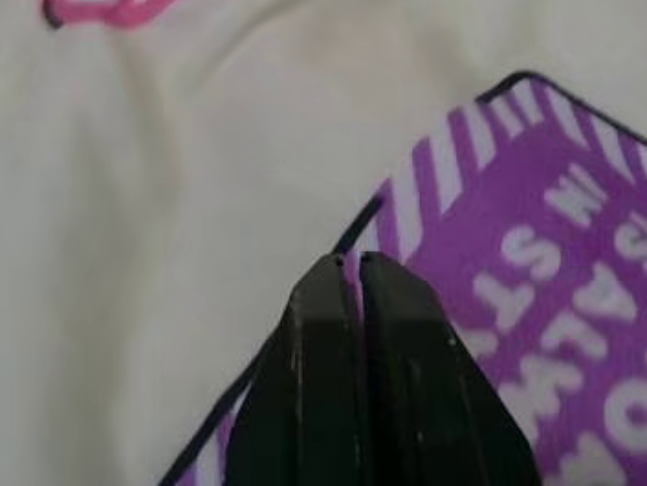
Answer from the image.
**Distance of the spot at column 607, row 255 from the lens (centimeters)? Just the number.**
13.1

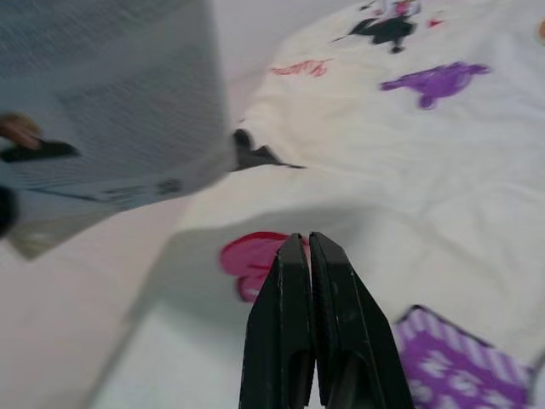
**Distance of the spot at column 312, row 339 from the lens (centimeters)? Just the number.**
7.0

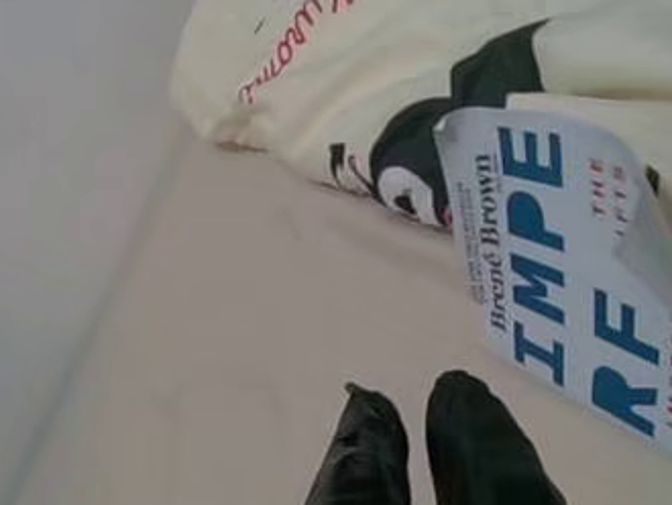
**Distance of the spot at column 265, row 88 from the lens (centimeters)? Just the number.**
69.3

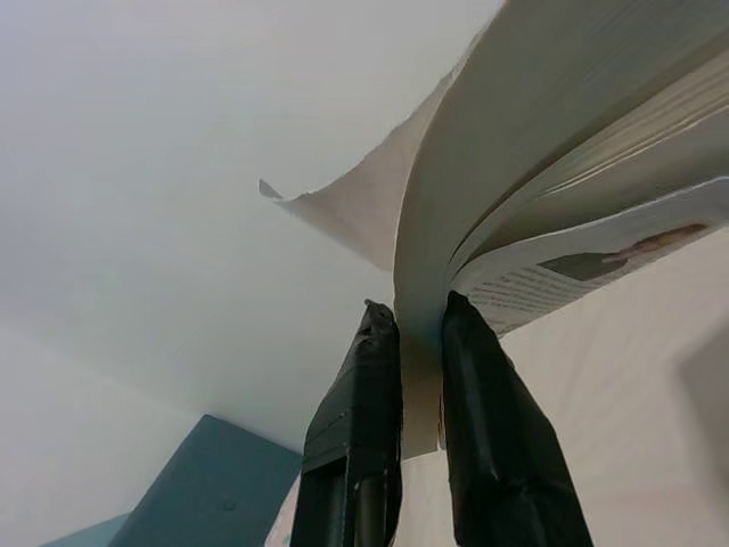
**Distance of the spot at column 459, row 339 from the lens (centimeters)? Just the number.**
8.3

